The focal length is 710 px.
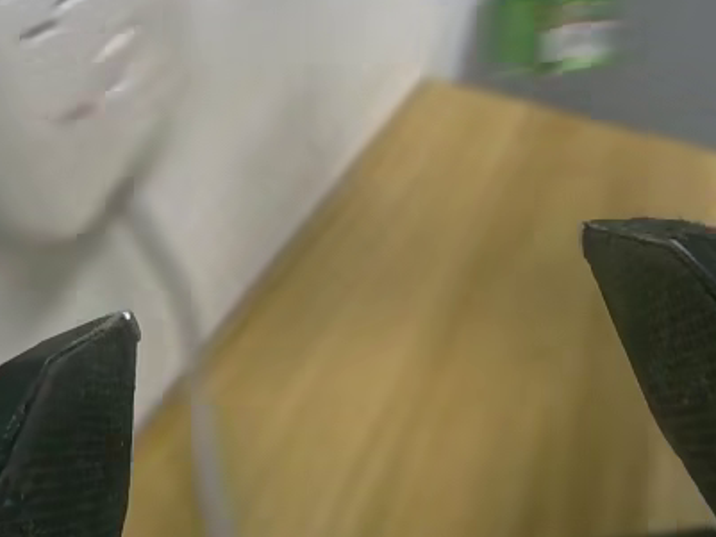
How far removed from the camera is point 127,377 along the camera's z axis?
0.102 meters

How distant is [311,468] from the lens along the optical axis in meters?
0.336

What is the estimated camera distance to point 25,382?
7.6 cm

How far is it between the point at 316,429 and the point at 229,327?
0.245ft

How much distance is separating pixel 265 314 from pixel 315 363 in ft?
0.133

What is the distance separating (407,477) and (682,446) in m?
0.274

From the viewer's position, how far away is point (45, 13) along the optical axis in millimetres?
166

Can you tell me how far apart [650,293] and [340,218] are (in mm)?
390

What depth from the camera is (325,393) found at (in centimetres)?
36.9

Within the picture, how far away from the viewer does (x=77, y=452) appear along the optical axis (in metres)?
0.079

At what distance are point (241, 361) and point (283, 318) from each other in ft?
0.134

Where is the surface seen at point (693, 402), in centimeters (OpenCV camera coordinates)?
(3.7, 1.5, 8.1)

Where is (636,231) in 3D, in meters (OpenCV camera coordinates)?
(0.037, -0.005, 0.097)

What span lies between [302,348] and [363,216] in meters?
0.130

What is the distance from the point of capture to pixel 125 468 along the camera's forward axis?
0.307 ft

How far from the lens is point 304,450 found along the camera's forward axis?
342mm

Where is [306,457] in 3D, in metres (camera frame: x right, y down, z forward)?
(-0.025, 0.091, 0.339)

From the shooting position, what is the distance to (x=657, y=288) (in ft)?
0.291
